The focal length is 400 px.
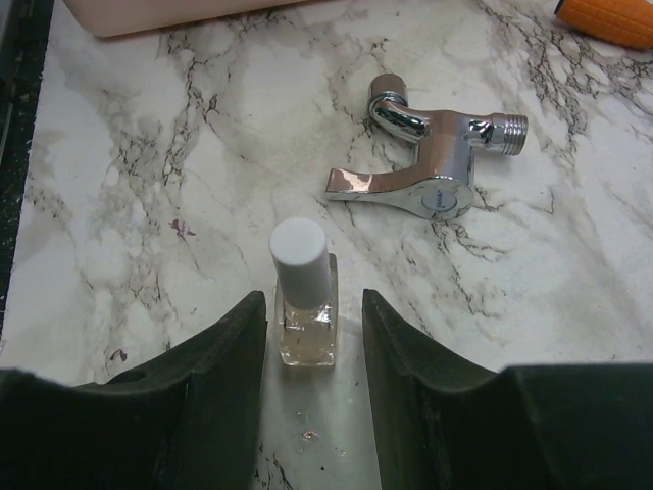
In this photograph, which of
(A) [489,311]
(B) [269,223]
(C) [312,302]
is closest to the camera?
(C) [312,302]

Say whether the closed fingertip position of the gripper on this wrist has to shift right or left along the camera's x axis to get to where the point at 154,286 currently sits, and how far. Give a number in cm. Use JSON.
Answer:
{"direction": "left", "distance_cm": 7.0}

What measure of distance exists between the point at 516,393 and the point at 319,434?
0.12 m

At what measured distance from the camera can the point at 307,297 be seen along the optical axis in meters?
0.12

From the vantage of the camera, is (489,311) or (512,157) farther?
(512,157)

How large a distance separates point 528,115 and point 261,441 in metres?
0.22

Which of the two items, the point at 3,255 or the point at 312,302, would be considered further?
the point at 3,255

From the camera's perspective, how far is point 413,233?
18.6 centimetres

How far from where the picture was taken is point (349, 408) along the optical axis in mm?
147

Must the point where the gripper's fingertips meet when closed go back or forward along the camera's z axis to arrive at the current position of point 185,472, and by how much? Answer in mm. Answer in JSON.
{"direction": "back", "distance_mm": 84}

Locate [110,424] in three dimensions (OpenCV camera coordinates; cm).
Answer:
(-2.5, 2.0, 4.5)

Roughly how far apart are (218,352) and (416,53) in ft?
0.78

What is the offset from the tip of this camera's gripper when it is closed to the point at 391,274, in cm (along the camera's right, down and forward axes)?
(3.3, -0.8, 2.7)

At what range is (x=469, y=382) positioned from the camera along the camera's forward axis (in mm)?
68

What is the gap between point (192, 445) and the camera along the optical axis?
6.3 cm

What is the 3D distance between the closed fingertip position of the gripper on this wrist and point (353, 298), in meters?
0.03

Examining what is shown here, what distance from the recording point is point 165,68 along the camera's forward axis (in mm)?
251

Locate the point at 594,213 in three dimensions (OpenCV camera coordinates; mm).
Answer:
(128, -16, 192)

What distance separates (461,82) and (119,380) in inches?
9.49

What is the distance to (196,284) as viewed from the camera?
174 mm

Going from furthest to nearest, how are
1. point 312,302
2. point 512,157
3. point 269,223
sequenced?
point 512,157 > point 269,223 > point 312,302

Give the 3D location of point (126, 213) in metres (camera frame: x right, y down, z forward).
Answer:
(-0.099, -0.016, 0.194)

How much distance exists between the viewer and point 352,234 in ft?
0.61

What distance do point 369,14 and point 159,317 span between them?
24.6 cm

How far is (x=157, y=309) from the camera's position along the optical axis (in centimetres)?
16.8

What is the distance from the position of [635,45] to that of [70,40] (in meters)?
0.37
